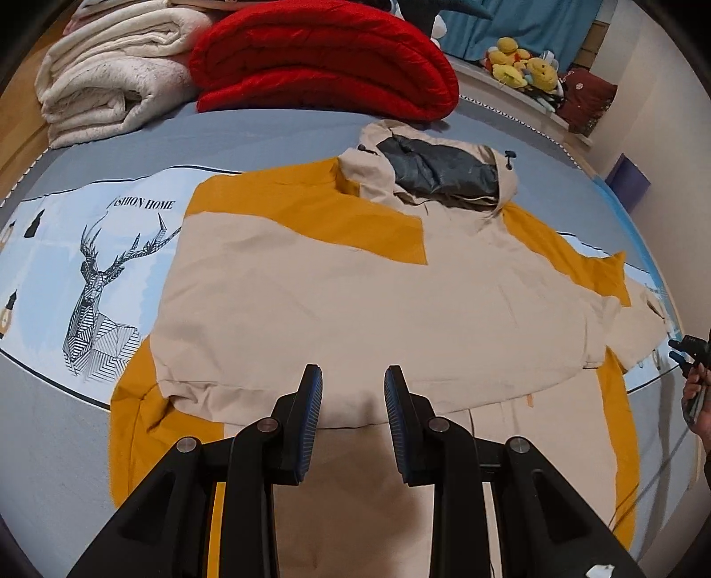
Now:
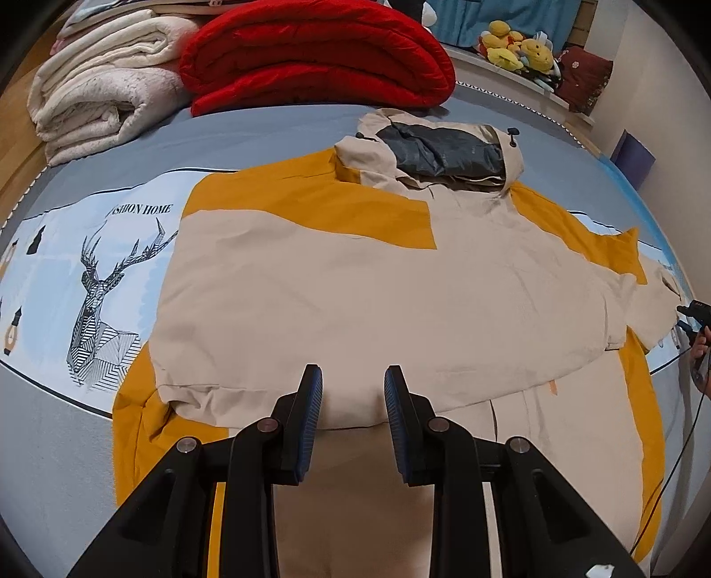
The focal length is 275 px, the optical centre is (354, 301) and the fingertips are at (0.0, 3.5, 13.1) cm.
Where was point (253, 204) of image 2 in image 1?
[258, 210]
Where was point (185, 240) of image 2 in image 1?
[189, 240]
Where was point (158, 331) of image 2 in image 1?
[160, 327]
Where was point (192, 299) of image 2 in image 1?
[196, 299]
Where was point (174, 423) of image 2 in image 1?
[172, 417]
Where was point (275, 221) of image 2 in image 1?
[278, 228]
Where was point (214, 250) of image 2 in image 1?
[219, 252]
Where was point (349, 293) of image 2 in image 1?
[345, 302]
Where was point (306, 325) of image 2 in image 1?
[304, 329]
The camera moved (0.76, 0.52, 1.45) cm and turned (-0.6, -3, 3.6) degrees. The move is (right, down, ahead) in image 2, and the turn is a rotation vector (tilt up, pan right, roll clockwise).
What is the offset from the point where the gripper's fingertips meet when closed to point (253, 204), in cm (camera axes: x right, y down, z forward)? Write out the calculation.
In image 1: (258, 210)
Lens distortion: small
With the camera's turn undone = (258, 210) rotated by (0.6, 3, -3.6) degrees = (268, 214)
Shift in x = 268 − 253 = 15 px
Pixels from centre = 268 − 354 = -86 px
Depth = (focal length × move right − pixels from centre × move ahead) ÷ shift = (275 × 0.76 − (-86) × 1.45) ÷ 15 = (209 − (-124.7)) ÷ 15 = 333.7 ÷ 15 = 22.2 cm
Right of the camera ≈ -9.0 cm
Down from the camera ≈ -8.7 cm
From the fingertips = (right, down, depth) − fingertips = (-9.0, -8.7, 22.2) − (0.0, 3.5, 13.1) = (-9.0, -12.2, 9.1) cm
Would the fingertips close on that exact spot? no
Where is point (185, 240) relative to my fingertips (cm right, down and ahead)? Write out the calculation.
In image 1: (189, 240)
Lens distortion: too large to triangulate
Depth ≈ 20.7 cm
Right of the camera ≈ -15.1 cm
Down from the camera ≈ -5.5 cm
From the fingertips = (right, down, depth) − fingertips = (-15.1, -5.5, 20.7) − (0.0, 3.5, 13.1) = (-15.1, -9.0, 7.6) cm
Would the fingertips close on that exact spot? no
